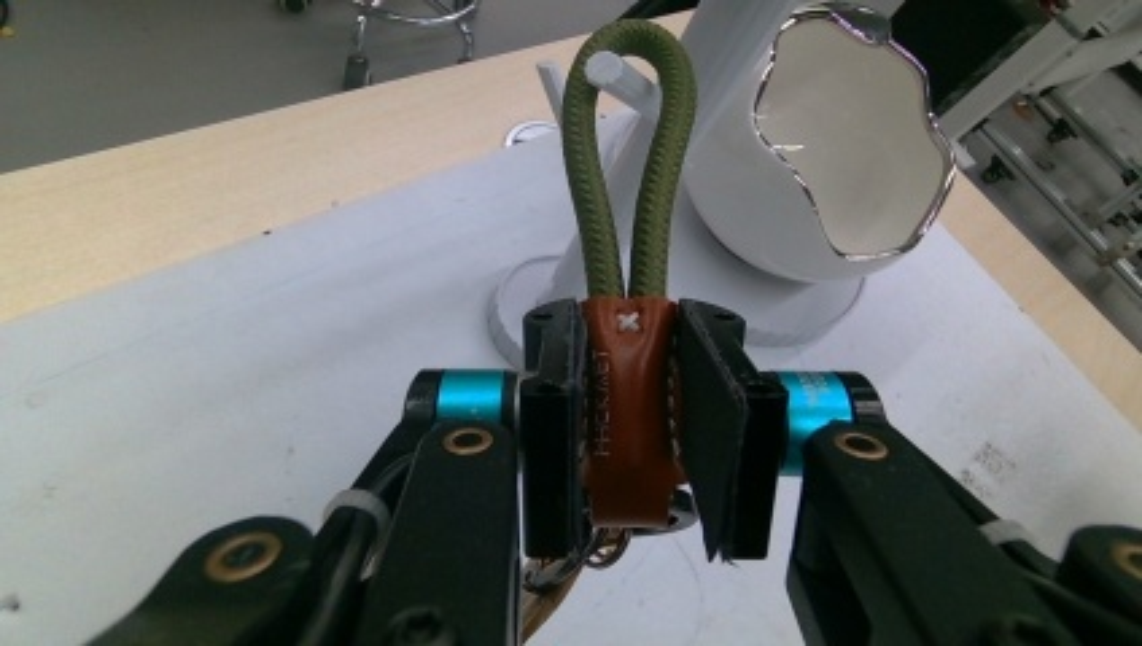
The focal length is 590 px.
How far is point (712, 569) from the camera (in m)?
0.246
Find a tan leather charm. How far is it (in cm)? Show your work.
Location: (631, 472)
Endpoints: (631, 299), (635, 525)
Span in pixels = sqrt((635 - 631)^2 + (525 - 299)^2) = 226 px
Physical span ≈ 4.0 cm
Depth = focal length * physical span / span in pixels = 590 * 4.0 / 226 = 10.4 cm
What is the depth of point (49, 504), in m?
0.186
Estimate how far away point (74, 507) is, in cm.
18.8
